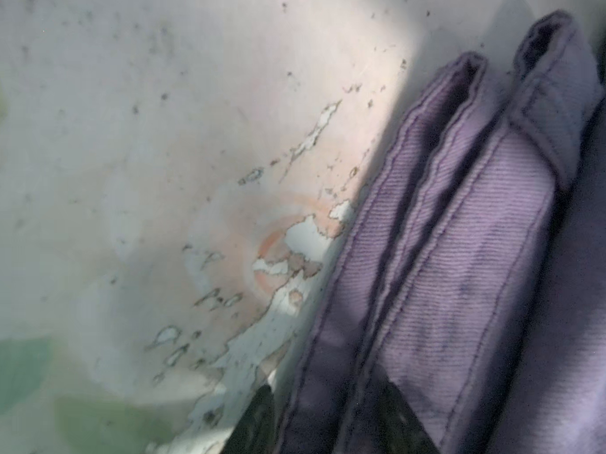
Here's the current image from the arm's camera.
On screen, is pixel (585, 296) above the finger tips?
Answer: yes
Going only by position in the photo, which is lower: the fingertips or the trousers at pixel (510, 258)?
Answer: the fingertips
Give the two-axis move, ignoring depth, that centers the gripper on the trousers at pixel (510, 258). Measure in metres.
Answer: right 0.060, up 0.030
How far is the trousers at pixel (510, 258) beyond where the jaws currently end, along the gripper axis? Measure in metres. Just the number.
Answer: 0.020
